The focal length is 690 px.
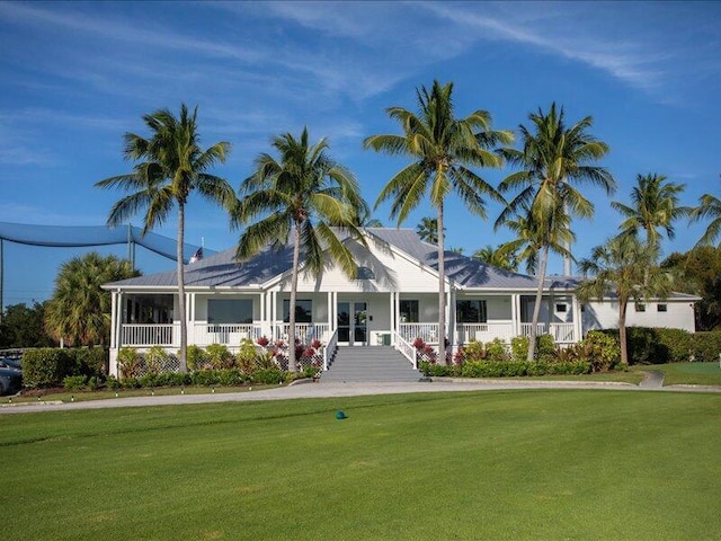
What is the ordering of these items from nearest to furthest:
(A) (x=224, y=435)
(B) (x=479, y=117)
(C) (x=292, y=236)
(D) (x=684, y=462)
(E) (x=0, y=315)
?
(D) (x=684, y=462) < (A) (x=224, y=435) < (B) (x=479, y=117) < (C) (x=292, y=236) < (E) (x=0, y=315)

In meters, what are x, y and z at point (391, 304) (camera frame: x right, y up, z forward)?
(1.33, -1.48, 29.52)

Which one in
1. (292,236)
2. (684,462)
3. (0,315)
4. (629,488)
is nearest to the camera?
(629,488)

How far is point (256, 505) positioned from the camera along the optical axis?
266 inches

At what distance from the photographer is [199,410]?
1666 cm

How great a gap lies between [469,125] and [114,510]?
23.0 meters

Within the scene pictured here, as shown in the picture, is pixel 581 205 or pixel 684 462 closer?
pixel 684 462

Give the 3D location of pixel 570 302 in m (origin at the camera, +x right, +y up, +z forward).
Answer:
(11.00, -1.68, 35.91)

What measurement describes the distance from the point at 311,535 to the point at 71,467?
16.1 feet

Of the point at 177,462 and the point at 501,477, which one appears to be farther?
the point at 177,462

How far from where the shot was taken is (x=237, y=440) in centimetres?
1127

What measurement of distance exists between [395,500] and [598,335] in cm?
2399

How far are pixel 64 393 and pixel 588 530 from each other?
21.4m

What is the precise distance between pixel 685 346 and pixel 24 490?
1344 inches

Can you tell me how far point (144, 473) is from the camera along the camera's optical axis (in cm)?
851

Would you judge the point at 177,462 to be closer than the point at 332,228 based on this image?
Yes

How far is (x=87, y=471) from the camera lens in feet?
28.9

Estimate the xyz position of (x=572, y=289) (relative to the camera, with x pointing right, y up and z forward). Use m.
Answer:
(9.75, -0.85, 31.50)

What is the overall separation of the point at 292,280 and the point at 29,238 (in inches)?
1301

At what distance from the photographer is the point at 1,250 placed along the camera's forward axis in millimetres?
53750

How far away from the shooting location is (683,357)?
35094 mm

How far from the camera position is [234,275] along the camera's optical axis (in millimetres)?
30484

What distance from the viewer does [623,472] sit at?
805 centimetres
